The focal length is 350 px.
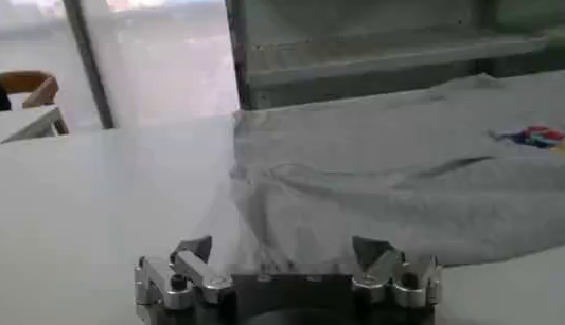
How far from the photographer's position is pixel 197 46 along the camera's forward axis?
1525 mm

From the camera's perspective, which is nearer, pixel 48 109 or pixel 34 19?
pixel 48 109

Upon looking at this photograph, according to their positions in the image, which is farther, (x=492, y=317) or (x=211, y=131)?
(x=211, y=131)

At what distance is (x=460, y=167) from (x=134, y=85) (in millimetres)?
1584

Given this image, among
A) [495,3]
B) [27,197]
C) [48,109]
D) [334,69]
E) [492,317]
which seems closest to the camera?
[492,317]

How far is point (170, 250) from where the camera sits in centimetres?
24.9

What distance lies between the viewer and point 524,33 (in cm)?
116.6

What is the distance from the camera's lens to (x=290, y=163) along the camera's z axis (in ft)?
1.155

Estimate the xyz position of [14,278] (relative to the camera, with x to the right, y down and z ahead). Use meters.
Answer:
(-0.189, 0.082, 0.234)

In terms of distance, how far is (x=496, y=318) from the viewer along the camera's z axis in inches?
7.24

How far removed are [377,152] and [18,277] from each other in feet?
1.060

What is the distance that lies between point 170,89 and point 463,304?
1604mm

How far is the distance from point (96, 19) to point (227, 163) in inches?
57.81

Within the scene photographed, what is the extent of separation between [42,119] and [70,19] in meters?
1.114

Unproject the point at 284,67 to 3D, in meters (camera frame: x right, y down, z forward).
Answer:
(0.005, -0.288, 1.056)

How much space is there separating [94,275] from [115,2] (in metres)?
1.544

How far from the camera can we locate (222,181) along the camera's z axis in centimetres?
33.4

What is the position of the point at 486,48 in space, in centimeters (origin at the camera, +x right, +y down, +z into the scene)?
(60.1, -33.9, 106.2)

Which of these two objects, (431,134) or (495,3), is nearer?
(431,134)

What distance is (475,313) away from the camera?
187 mm

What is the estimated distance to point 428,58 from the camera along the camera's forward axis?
1053 millimetres

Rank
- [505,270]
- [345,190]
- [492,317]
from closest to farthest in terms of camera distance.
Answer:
1. [492,317]
2. [505,270]
3. [345,190]

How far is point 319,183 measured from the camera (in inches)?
11.94
